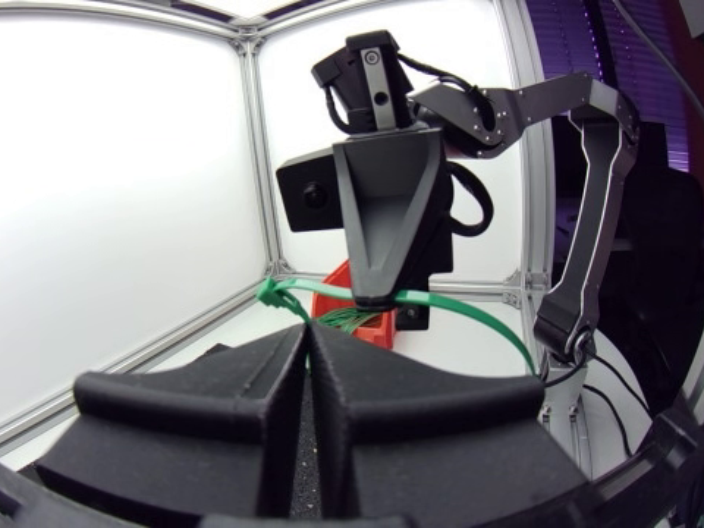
Operator: Depth estimate for the spot at (371, 320), please. A rough figure will do. Use a full sentence.
Robot: The camera sees the spot at (371, 320) at a depth of 661 millimeters.
Operator: The spot at (429, 118) and the spot at (57, 361): how much farther off is the second one? A rough figure will do. Answer in a sentence.
Robot: The depth of the spot at (57, 361) minus the depth of the spot at (429, 118) comes out to 191 millimeters.
Operator: Estimate the distance between the camera and the spot at (301, 338). A rough figure will do. Use a full sentence.
Robot: The spot at (301, 338) lies at roughly 89 millimeters from the camera.
Operator: how far the spot at (371, 320) from the spot at (301, 338)
A rough figure will do. Use a full sentence.
Robot: A straight line from the spot at (371, 320) to the spot at (301, 338) would be 582 millimeters long.
Operator: From the viewpoint of this shot, is the spot at (93, 141) under 760 millimeters away? (yes/no)
Robot: yes
Operator: how far between the spot at (47, 62) and the spot at (429, 118)
A rough figure will do. Use a full sentence.
Robot: The distance from the spot at (47, 62) to the spot at (429, 118) is 656 millimeters.
Operator: Depth to the spot at (47, 62), please. A rough figure will do. Use a full sentence.
Robot: Looking through the camera, the spot at (47, 62) is about 320 millimeters away.
Operator: How far from the camera would you say the spot at (84, 107) is? A rough figure will do. Tell me briefly.
Robot: The spot at (84, 107) sits 424 millimeters from the camera.
